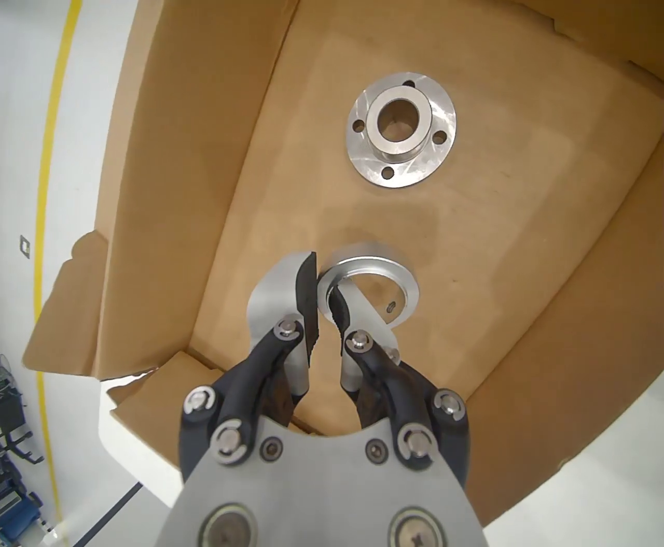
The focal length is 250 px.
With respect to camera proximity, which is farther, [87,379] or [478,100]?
[87,379]

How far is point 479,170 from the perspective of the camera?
12.4cm

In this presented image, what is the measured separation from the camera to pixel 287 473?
55 millimetres

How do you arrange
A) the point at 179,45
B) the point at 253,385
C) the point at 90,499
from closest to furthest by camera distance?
the point at 253,385 < the point at 179,45 < the point at 90,499

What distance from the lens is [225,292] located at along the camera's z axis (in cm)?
18.9

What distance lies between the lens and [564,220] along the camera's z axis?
11.7 centimetres

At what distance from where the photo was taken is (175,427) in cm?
16.6

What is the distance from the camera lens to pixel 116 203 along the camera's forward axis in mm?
126

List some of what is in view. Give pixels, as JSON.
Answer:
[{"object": "held ring", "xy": [385, 269]}]

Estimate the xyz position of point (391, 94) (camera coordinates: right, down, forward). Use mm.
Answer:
(31, -83, 110)

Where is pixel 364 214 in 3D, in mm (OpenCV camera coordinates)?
(24, -37, 146)

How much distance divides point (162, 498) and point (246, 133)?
1.430 feet

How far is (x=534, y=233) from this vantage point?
0.401 feet

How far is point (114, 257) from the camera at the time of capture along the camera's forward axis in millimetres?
137

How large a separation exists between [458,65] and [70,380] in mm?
2465

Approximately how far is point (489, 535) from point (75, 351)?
0.35m

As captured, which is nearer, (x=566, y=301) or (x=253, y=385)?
(x=253, y=385)

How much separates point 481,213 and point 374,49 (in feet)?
0.34
